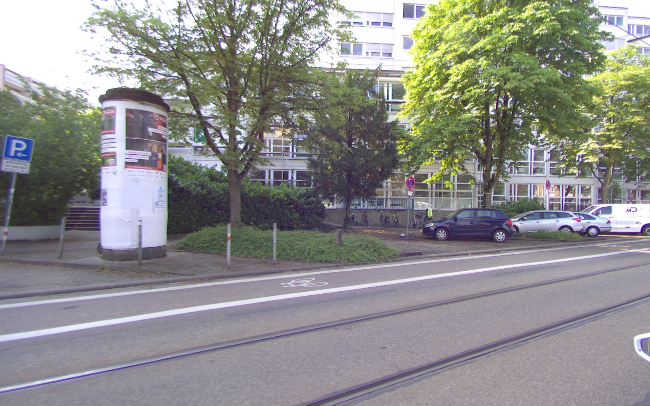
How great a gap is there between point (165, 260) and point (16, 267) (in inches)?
123

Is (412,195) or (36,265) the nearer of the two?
(36,265)

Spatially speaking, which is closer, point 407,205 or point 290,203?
point 290,203

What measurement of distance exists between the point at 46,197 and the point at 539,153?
4387 cm

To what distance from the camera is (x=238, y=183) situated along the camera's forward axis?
16.2m

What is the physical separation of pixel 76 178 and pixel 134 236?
8.91ft

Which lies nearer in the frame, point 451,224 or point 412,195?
point 451,224

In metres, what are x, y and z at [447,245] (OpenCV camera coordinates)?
(4.60, 1.45, 12.75)

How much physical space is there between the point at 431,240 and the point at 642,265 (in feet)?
21.8

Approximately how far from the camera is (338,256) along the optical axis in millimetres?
9656

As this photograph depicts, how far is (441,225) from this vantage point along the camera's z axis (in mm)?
16086

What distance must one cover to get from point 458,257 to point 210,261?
23.0 ft

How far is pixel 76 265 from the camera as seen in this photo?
7.92 metres

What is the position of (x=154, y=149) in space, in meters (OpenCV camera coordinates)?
(-4.57, -1.42, 8.83)

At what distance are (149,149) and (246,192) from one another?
21.9ft

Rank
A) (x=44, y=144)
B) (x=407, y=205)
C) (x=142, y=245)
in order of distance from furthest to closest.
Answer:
(x=407, y=205) > (x=44, y=144) > (x=142, y=245)

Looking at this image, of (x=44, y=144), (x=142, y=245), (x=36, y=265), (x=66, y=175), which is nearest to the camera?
(x=36, y=265)

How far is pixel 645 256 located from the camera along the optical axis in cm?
1017

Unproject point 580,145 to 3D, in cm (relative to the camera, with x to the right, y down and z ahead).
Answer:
(1886, -426, 2483)

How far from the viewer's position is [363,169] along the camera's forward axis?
58.8ft

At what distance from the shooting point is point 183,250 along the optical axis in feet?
29.4

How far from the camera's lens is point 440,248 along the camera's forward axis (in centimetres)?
1190

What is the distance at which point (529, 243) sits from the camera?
45.3 feet
